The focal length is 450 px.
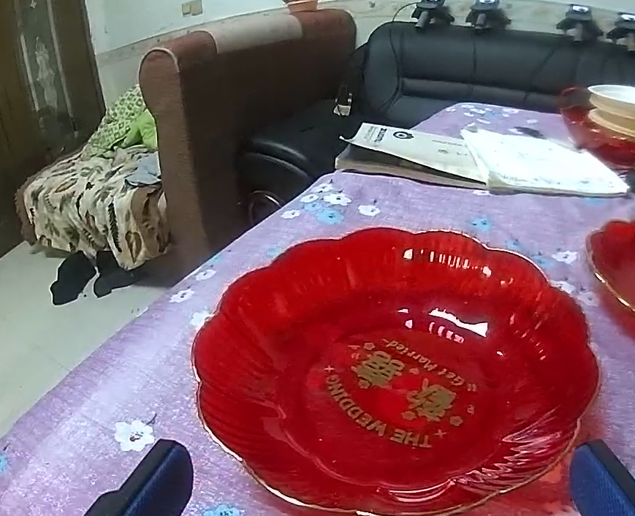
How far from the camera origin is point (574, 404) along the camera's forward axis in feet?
0.539

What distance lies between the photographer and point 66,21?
2426 mm

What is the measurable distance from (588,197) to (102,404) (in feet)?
1.550

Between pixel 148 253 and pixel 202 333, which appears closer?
pixel 202 333

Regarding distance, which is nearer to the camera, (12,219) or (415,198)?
(415,198)

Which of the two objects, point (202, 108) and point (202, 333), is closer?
point (202, 333)

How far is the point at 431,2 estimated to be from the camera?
4.960 feet

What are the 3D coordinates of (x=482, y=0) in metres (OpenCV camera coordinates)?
(0.571, -0.989, 1.414)

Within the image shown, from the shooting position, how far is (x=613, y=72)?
1154mm

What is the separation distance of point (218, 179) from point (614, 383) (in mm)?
1318

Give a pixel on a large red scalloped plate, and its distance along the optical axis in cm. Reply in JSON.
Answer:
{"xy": [394, 373], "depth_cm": 24.3}

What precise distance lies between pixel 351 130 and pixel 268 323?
4.375ft

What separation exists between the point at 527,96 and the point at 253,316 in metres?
1.413

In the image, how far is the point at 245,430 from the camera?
0.191 metres

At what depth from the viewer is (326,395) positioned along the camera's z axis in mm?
235

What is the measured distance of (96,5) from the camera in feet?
8.264

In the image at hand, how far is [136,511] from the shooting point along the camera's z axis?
0.077 metres

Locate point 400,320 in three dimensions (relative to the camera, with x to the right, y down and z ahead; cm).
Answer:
(5.1, 3.8, 27.2)
